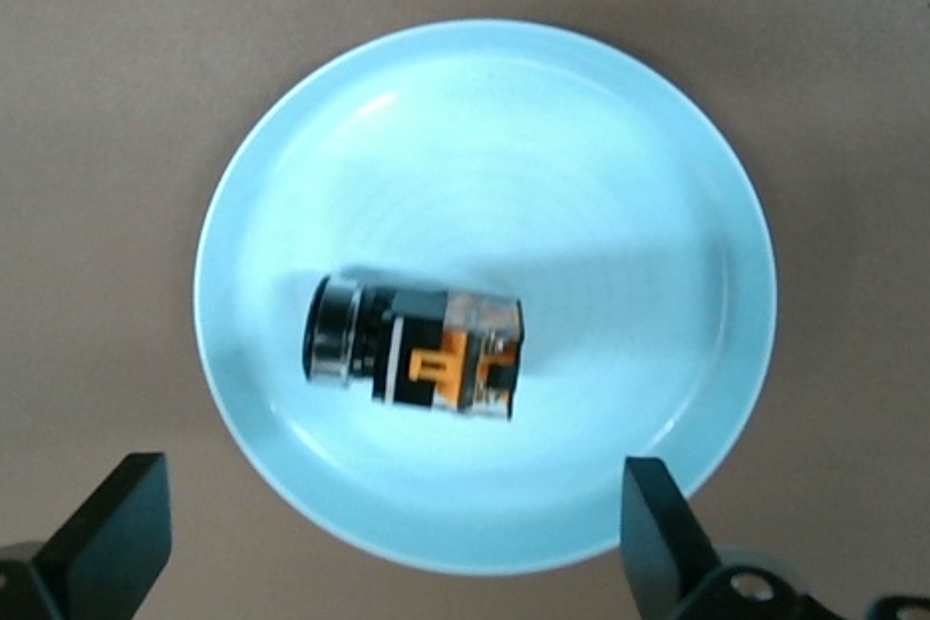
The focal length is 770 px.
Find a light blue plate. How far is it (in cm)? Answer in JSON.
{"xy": [497, 157], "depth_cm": 24.9}
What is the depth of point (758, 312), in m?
0.243
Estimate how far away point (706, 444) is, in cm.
25.5
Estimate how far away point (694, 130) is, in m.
0.235
